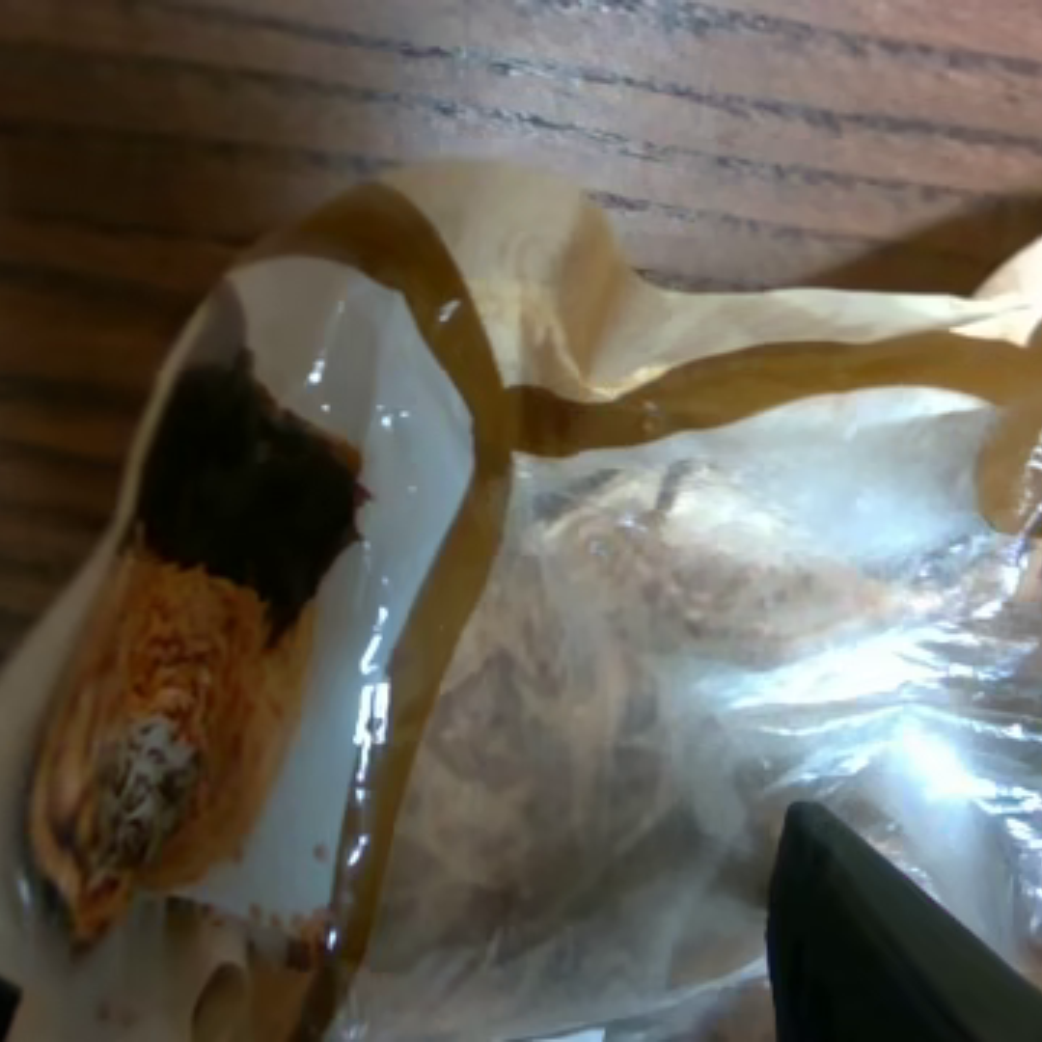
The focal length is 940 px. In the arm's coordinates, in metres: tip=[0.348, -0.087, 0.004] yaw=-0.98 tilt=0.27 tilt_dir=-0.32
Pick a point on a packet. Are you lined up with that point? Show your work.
Packet: pixel (597, 562)
Spot straight below the gripper: (473, 835)
Error right in the picture: about 0.014 m
Error up in the picture: about 0.028 m
Picture right, in the arm's axes = (cos(yaw), sin(yaw)) = (cos(-0.98), sin(-0.98)) = (0.557, -0.830)
Picture up, in the arm's axes = (-sin(yaw), cos(yaw)) = (0.830, 0.557)
Move = error right * picture right + error up * picture up = 0.014 * (0.557, -0.830) + 0.028 * (0.830, 0.557) = (0.031, 0.004) m
Target = tip + move = (0.348, -0.087) + (0.031, 0.004) = (0.379, -0.083) m
Length of the move = sqrt(0.031^2 + 0.004^2) = 0.031 m
Lined up (within 0.02 m)? 0.031 >= 0.02, so no
